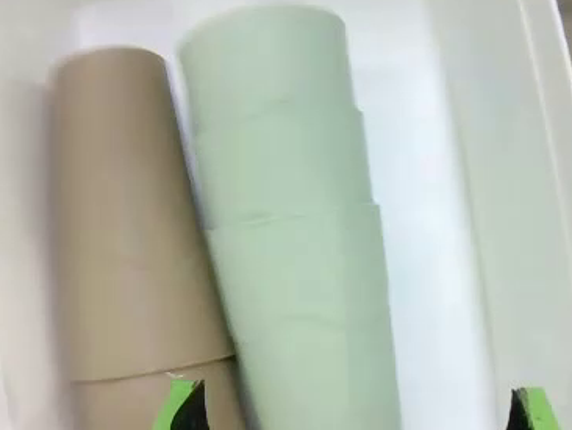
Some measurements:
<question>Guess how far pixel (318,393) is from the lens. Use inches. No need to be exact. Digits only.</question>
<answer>8</answer>
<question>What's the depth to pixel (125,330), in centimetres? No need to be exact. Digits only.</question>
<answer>22</answer>
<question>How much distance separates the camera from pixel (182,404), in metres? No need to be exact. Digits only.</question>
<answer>0.12</answer>
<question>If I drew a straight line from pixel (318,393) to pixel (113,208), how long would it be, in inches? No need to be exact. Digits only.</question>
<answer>4</answer>
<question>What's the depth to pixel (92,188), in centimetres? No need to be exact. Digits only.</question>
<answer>23</answer>
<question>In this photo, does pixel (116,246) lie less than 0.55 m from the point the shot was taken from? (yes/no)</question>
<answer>yes</answer>
